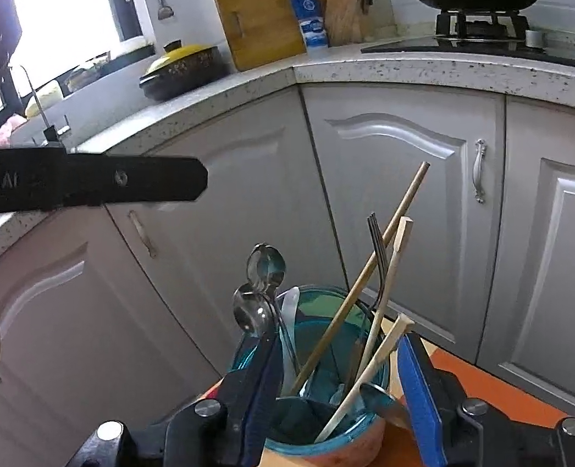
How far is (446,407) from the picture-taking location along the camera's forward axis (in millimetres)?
72

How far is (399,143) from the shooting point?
1.879 ft

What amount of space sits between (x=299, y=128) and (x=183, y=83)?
1.235ft

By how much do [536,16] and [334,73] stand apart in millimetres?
641

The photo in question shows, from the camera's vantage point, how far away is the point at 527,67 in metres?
0.298

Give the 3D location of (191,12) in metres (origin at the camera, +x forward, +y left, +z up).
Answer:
(0.920, 0.341, 0.730)

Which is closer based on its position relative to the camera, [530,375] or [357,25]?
[530,375]

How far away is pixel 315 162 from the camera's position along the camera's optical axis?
0.809 meters

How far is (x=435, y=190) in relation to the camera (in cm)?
56.3

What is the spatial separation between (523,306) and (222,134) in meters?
0.668

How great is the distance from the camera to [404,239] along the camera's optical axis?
191mm

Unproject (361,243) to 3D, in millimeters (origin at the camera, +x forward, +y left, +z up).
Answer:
(850, -189, -26)

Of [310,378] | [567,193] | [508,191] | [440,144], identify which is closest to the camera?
[310,378]

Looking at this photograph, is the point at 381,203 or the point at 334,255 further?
the point at 334,255

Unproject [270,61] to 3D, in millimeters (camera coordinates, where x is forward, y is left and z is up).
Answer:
(911, 64, 506)

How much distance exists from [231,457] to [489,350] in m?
0.782

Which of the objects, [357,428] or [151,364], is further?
[151,364]

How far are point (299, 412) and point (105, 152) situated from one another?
49.2 centimetres

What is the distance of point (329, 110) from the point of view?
672 mm

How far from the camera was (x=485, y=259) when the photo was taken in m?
0.539

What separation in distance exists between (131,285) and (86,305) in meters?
0.105

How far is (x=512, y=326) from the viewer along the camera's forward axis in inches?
21.74

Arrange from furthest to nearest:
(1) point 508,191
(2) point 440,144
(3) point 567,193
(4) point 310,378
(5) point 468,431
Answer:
(2) point 440,144
(1) point 508,191
(3) point 567,193
(4) point 310,378
(5) point 468,431
